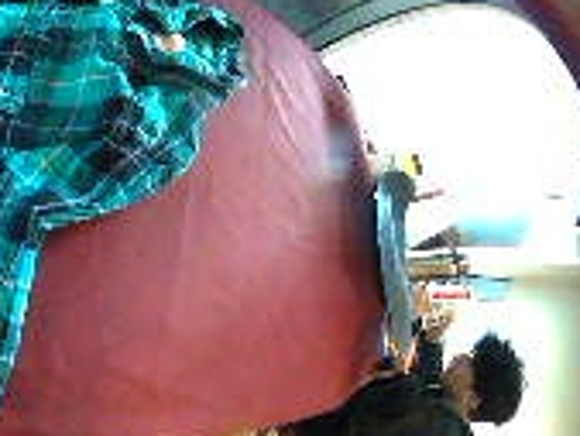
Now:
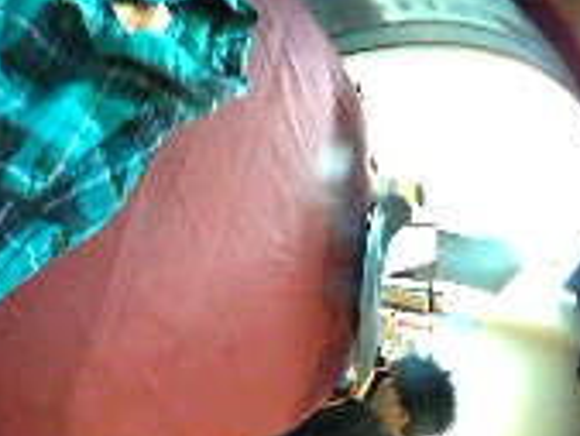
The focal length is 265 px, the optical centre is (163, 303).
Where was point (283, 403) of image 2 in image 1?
[330, 377]
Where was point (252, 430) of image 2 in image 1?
[307, 403]
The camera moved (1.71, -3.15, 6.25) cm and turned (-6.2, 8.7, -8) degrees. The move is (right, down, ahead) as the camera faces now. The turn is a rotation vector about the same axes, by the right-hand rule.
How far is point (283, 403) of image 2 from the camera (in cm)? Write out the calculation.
In image 1: (330, 377)
Lens distortion: too large to triangulate
Estimated depth ≈ 30.8 cm
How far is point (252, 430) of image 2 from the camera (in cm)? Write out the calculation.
In image 1: (307, 403)
Lens distortion: too large to triangulate
Estimated depth ≈ 28.2 cm
